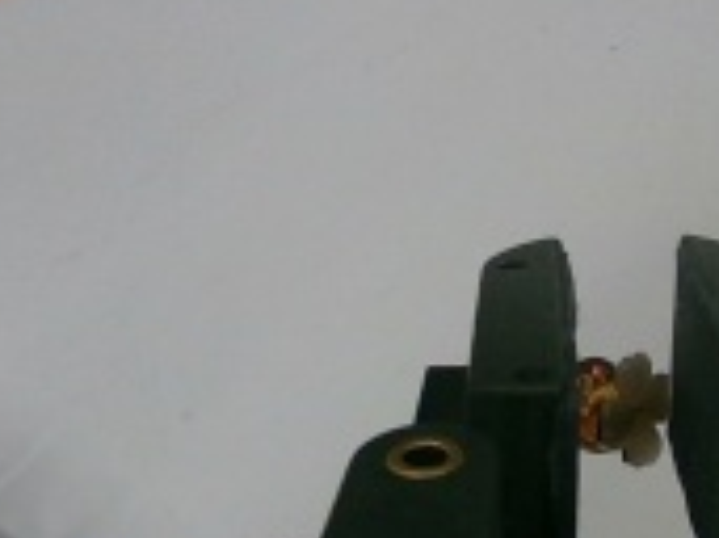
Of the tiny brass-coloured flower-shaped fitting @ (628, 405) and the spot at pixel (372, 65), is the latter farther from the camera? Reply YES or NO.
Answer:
YES
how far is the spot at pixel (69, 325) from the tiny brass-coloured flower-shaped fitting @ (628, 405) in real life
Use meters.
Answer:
approximately 0.237 meters
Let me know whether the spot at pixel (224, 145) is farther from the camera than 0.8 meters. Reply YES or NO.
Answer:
NO
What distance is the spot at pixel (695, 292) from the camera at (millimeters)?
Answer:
approximately 93 millimeters
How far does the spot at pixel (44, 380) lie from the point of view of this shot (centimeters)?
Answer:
approximately 29.4 centimeters
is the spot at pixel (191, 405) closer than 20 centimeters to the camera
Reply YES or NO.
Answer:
NO
